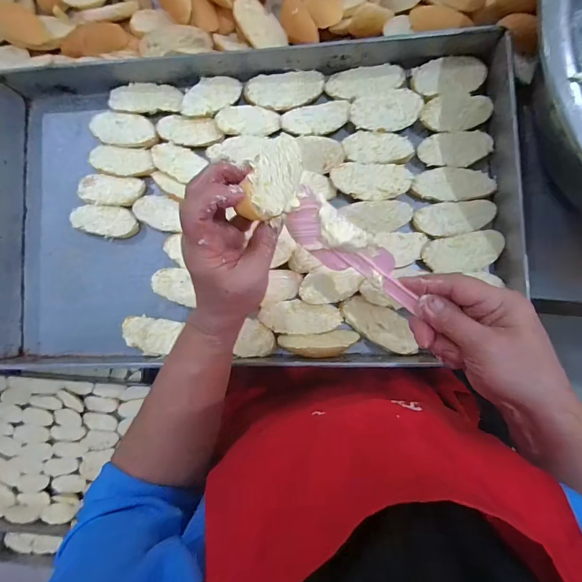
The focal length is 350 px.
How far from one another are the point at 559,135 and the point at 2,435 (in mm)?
1326

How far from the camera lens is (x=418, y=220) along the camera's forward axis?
399mm

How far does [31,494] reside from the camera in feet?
2.968

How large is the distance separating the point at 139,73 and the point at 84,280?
0.274m

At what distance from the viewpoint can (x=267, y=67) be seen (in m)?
0.413

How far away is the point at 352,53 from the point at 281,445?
42.4cm

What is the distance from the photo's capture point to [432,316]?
0.259 m

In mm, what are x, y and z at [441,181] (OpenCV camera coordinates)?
(175, -129, 399)

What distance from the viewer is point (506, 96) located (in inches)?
14.52

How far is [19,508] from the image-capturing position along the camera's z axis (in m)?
0.901

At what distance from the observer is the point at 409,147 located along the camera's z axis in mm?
404

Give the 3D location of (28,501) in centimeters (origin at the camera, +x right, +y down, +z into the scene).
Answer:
(-66.8, 53.4, 89.8)

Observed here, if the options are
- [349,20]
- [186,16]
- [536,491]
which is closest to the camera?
[536,491]

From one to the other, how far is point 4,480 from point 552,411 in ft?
4.034

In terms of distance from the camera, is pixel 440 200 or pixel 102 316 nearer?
pixel 440 200

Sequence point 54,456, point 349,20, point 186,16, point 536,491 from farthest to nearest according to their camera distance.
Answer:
point 54,456 > point 186,16 > point 349,20 > point 536,491

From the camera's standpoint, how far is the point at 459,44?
1.242ft

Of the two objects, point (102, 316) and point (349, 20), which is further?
point (102, 316)

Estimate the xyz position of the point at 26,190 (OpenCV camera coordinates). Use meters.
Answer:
(-0.357, -0.138, 0.466)

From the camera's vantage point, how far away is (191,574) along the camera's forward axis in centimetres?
18.4

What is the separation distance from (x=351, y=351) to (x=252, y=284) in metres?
0.191

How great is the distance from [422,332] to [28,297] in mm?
495

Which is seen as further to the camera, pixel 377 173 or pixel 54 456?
pixel 54 456
